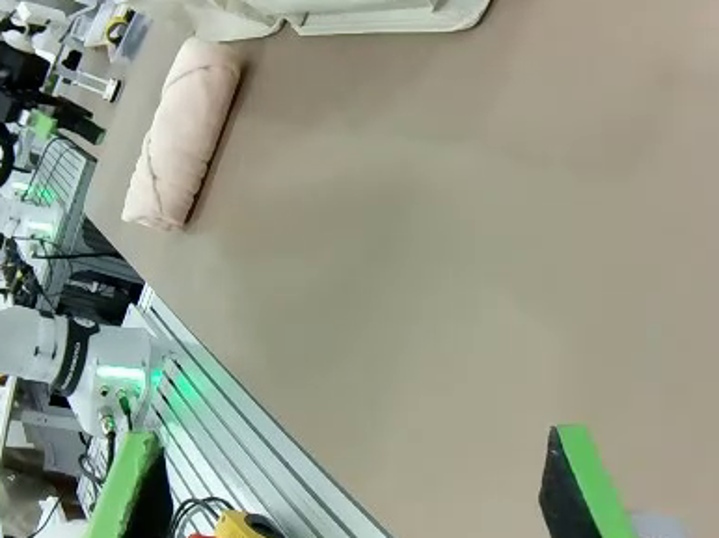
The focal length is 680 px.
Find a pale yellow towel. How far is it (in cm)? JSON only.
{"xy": [203, 77], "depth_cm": 68.6}
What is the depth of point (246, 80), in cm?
72.3
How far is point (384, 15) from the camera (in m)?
0.496
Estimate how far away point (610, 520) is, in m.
0.105
